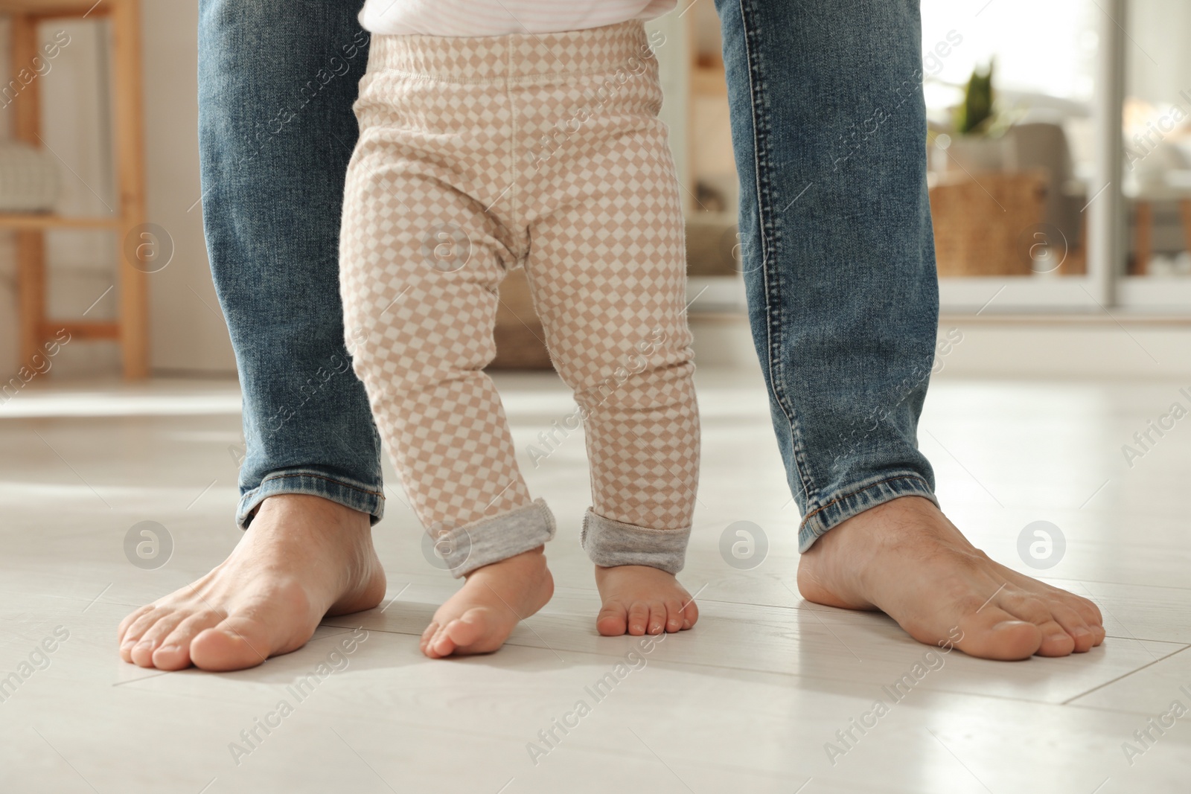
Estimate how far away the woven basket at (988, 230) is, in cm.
312.5
